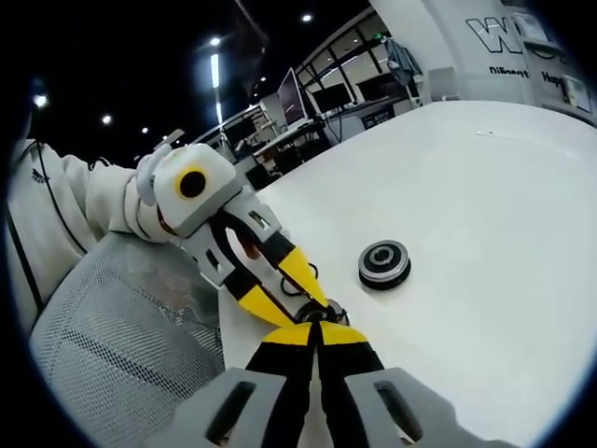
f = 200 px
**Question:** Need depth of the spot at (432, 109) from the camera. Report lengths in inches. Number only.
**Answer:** 23.0

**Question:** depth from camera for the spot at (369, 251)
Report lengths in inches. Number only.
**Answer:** 6.3

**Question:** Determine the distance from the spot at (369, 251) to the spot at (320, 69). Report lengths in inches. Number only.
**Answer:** 202.7

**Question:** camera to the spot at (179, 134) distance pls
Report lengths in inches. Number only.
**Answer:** 154.5

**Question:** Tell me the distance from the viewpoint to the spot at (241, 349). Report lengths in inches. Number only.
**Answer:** 6.2

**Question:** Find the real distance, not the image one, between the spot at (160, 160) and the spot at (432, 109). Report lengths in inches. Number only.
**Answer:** 35.5

